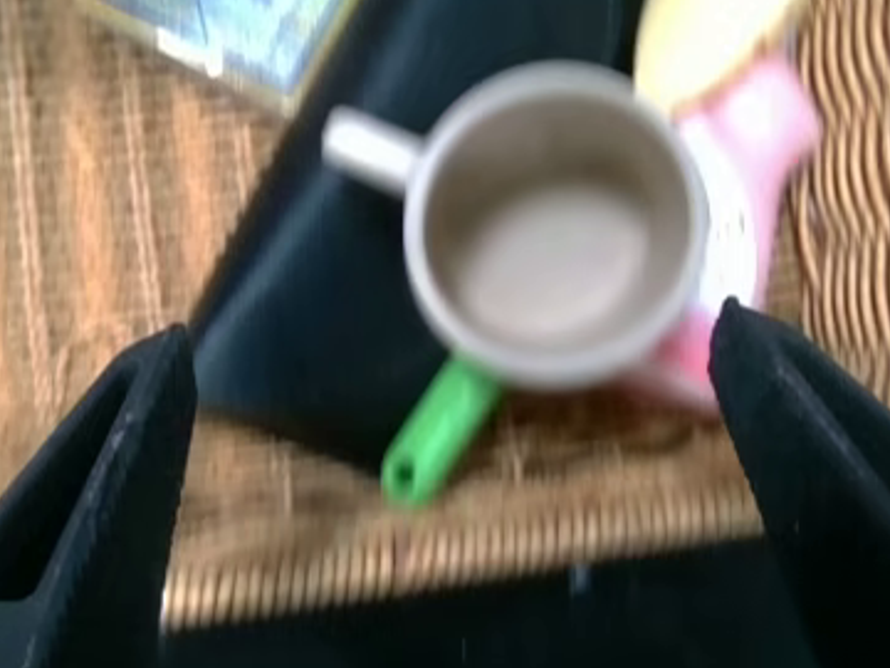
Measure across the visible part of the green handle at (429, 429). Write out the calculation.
True span ~ 1.6 cm
Endpoints: (410, 416), (465, 454)
Span in pixels = sqrt((465 - 410)**2 + (454 - 416)**2) = 67 px
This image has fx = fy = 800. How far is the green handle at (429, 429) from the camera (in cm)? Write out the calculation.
Depth = focal length * true span / span in pixels = 800 * 1.6 / 67 = 19.1 cm
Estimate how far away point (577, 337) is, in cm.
17.8
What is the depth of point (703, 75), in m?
0.19
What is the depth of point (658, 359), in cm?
19.7
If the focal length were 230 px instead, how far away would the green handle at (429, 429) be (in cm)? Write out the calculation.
Depth = focal length * true span / span in pixels = 230 * 1.6 / 67 = 5.5 cm
